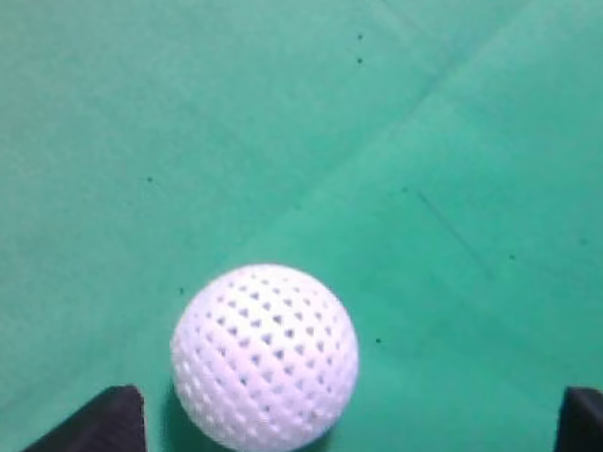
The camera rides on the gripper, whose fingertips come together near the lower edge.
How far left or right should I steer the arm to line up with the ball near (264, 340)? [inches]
Roughly 0.7 in left.
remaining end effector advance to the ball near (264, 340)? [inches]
Approx. 0.4 in.
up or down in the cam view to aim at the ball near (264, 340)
Looks like up.
